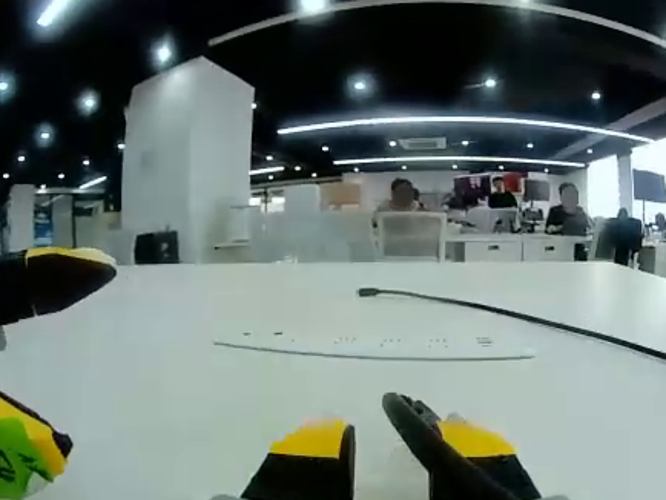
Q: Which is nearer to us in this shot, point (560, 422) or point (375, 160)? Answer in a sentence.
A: Of point (560, 422) and point (375, 160), the camera is closer to point (560, 422).
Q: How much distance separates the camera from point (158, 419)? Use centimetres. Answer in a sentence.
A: The distance from the camera to point (158, 419) comes out to 16.6 cm.
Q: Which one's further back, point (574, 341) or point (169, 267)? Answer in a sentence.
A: Of point (574, 341) and point (169, 267), the more remote from the camera is point (169, 267).
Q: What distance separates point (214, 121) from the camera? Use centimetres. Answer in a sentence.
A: In camera coordinates, point (214, 121) has a depth of 272.8 cm.
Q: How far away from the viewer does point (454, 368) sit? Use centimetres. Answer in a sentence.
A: Point (454, 368) is at a depth of 22.2 cm.
